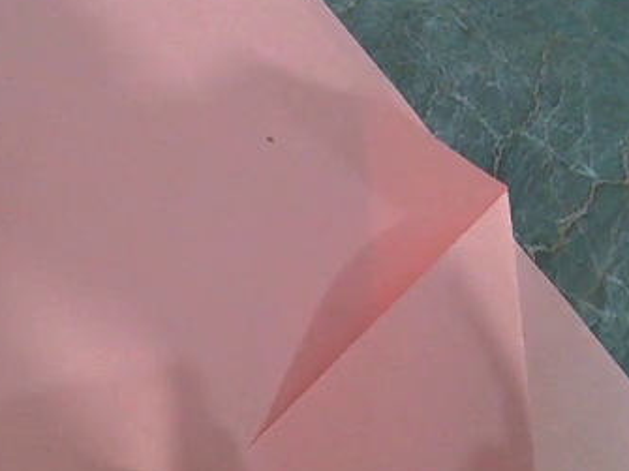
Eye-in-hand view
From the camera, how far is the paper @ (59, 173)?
~10.3 centimetres
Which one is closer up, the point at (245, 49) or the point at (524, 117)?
the point at (245, 49)
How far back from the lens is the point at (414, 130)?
~13.8 centimetres
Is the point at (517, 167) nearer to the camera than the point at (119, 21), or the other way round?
the point at (119, 21)
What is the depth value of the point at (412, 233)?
~12.8 centimetres
